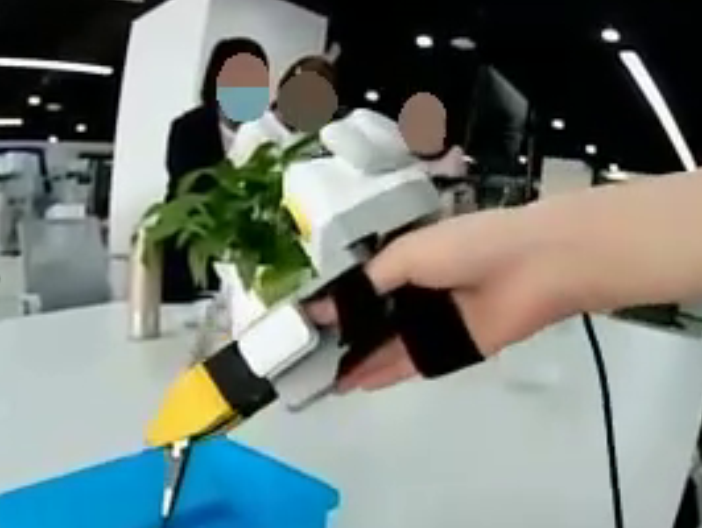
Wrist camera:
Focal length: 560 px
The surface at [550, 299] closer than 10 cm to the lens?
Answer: no
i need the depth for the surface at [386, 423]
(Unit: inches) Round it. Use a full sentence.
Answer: Relative to the camera, the surface at [386, 423] sits at a depth of 21 in.
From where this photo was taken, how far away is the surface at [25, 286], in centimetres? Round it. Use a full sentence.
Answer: Measured from the camera, the surface at [25, 286] is 235 cm away.
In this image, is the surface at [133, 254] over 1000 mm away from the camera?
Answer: no
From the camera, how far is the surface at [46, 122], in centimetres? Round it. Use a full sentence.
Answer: In this image, the depth of the surface at [46, 122] is roughly 478 cm.
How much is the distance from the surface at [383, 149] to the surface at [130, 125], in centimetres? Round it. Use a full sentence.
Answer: The distance separating the surface at [383, 149] and the surface at [130, 125] is roughly 356 cm.
